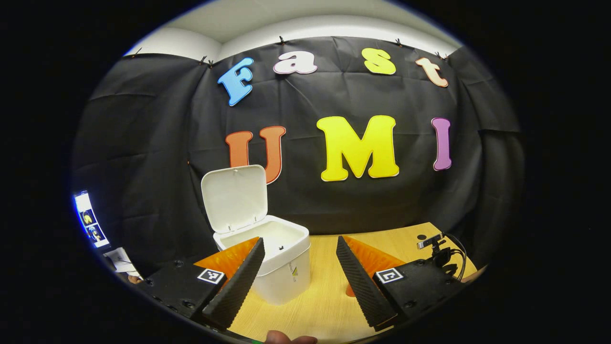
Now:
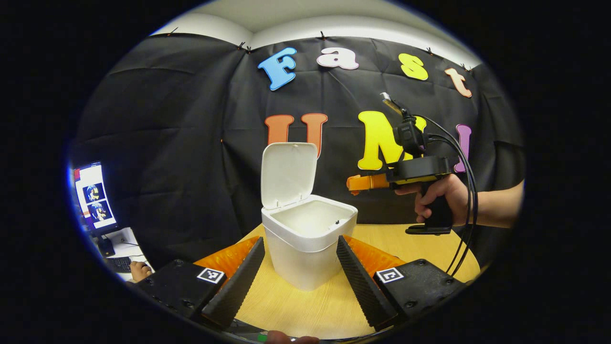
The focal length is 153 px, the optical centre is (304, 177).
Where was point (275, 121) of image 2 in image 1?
[234, 138]
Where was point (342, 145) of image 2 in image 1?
[304, 157]
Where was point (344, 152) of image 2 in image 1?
[306, 165]
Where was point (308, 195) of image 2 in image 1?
[263, 216]
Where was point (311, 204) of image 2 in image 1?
[266, 225]
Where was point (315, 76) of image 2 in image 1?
[272, 85]
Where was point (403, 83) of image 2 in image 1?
[367, 81]
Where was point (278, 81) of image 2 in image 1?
[236, 95]
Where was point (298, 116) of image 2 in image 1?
[256, 131]
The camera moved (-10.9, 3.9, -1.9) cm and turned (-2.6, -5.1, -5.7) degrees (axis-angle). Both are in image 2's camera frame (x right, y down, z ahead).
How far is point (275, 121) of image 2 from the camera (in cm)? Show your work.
Match in image 1: (234, 138)
Lens distortion: too large to triangulate
Depth ≈ 71.2 cm
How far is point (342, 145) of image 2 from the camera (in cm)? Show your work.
Match in image 1: (304, 157)
Lens distortion: too large to triangulate
Depth ≈ 66.0 cm
